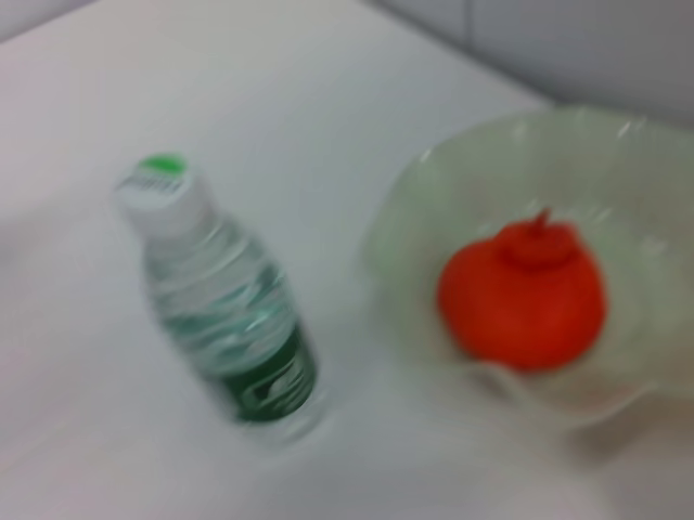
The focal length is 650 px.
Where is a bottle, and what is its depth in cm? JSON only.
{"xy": [222, 313], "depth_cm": 27.6}
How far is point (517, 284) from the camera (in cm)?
33.6
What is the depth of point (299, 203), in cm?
48.2
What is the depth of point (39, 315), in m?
0.449
